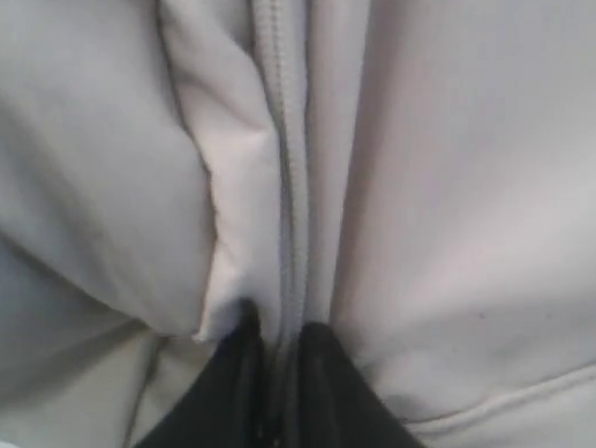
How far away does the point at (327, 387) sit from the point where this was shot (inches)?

3.6 inches

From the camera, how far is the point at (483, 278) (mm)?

124 millimetres

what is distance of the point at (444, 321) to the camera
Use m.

0.125 metres

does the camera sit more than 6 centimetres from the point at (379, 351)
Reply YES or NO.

YES

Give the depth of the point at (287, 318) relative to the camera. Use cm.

11.2 centimetres

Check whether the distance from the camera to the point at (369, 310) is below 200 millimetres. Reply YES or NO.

YES

